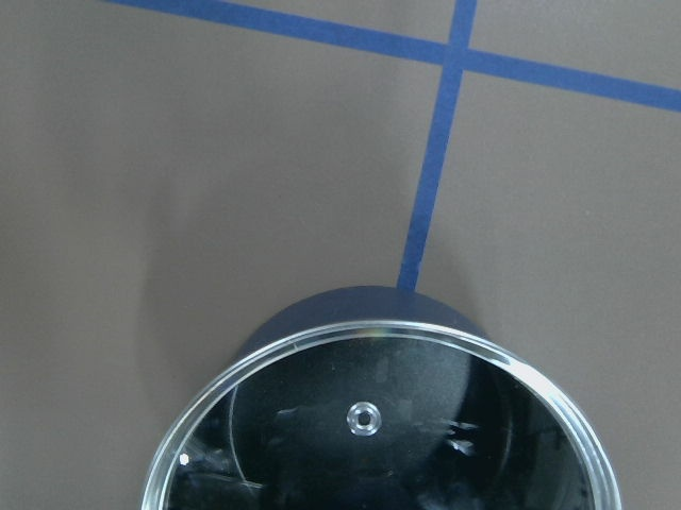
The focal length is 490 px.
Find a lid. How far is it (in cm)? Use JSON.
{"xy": [372, 426], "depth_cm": 24.9}
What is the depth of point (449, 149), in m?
0.242
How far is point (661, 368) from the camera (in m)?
0.261
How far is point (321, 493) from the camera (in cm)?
25.2
